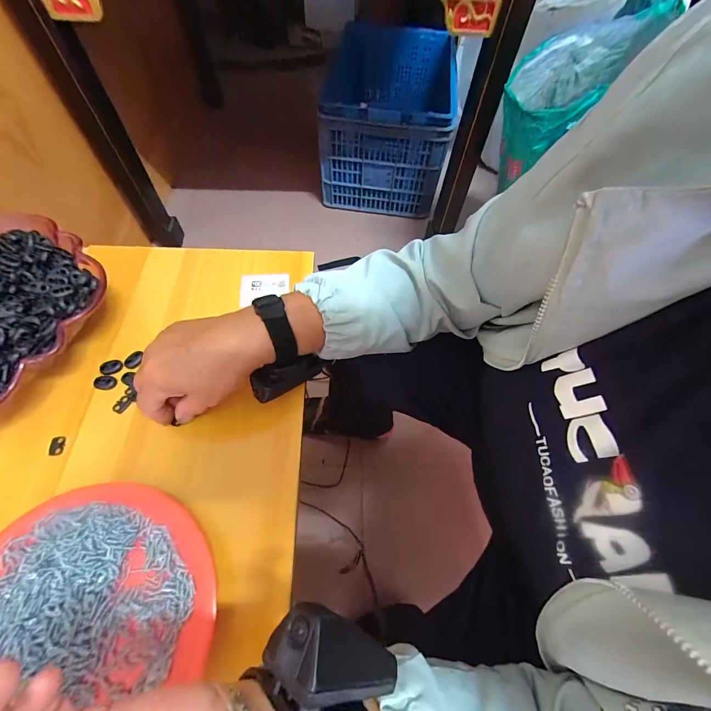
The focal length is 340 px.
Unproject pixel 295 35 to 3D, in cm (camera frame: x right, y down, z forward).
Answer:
(-27.3, -146.8, 155.6)

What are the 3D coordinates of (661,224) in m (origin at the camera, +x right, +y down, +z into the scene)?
(0.119, -0.051, 0.132)

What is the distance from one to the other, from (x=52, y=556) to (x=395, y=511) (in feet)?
1.932

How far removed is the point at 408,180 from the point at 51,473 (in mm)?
1164

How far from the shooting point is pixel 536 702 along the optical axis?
0.218 metres

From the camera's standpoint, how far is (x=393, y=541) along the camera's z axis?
0.698m

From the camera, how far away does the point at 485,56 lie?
28.36 inches

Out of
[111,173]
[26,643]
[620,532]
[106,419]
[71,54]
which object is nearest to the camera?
[620,532]

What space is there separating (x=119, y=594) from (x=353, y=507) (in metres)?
0.567

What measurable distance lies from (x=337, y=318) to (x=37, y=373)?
321 mm

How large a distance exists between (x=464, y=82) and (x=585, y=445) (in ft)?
4.392

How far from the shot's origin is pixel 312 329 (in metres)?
0.312

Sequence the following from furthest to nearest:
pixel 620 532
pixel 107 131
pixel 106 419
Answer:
pixel 107 131, pixel 106 419, pixel 620 532

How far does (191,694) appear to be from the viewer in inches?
5.96

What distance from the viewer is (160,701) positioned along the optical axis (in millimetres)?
149

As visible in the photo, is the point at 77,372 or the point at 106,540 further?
the point at 77,372

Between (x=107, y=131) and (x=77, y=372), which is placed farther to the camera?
(x=107, y=131)

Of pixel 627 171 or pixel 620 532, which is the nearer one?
pixel 627 171

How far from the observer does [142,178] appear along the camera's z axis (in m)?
0.929

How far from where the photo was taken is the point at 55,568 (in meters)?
0.262

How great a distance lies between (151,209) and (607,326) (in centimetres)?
117.2

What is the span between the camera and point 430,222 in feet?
3.687

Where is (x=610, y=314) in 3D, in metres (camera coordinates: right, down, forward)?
(0.129, -0.021, 0.171)
